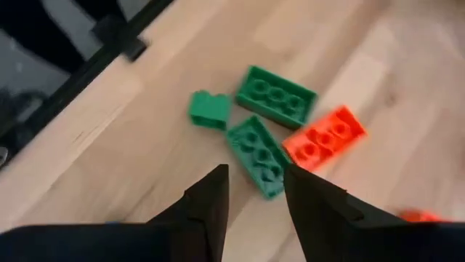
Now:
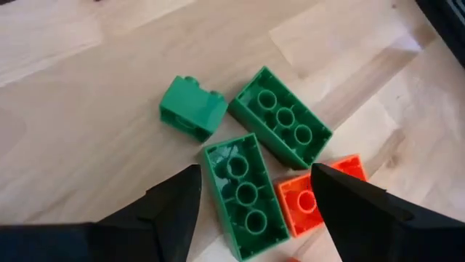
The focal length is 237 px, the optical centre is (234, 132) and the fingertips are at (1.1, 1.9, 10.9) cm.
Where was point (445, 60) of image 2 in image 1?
out of view
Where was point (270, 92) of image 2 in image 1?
[261, 80]
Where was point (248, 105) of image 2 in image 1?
[247, 94]
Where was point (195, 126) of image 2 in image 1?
[215, 121]
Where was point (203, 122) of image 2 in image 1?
[219, 116]
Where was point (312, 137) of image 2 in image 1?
[304, 101]
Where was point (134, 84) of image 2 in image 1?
[170, 106]
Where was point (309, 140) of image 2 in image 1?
[301, 105]
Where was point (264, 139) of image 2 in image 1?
[266, 114]
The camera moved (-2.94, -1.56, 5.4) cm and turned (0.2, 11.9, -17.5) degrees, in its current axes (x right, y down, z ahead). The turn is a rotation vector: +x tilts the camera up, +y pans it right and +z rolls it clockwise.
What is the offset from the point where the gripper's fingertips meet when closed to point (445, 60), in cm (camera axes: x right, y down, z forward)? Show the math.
Match in image 1: out of view, so can't triangulate
Depth ~ 24.2 cm
Right of the camera ~ 21.8 cm
Down from the camera ~ -7.4 cm
From the fingertips = (right, down, depth) - fingertips = (21.8, -7.4, 24.2) - (1.1, 1.9, 10.9) = (20.7, -9.3, 13.3) cm
Between the fingers? no
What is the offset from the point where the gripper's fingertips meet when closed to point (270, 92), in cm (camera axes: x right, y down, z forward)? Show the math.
Match in image 1: (261, 80)
Lens distortion: small
With the camera's turn undone = (261, 80) rotated by (-0.2, -11.9, 17.5) degrees = (227, 84)
Parallax in x = 227 - 270 = -43 px
Pixels from centre = 227 - 234 = -7 px
Depth = (focal length * move right - pixels from centre * move ahead) / parallax = (237 * (-2.94) - (-7) * 5.4) / (-43) = (-696.78 - (-37.8)) / (-43) = -658.98 / (-43) = 15.3 cm
Right of the camera = (x - centre x) * depth / focal length = (270 - 234) * 15.3 / 237 = 2.3 cm
Down from the camera = (y - centre y) * depth / focal length = (92 - 132) * 15.3 / 237 = -2.6 cm
From the fingertips = (right, down, depth) - fingertips = (2.3, -2.6, 15.3) - (1.1, 1.9, 10.9) = (1.2, -4.5, 4.4) cm
Between the fingers? no
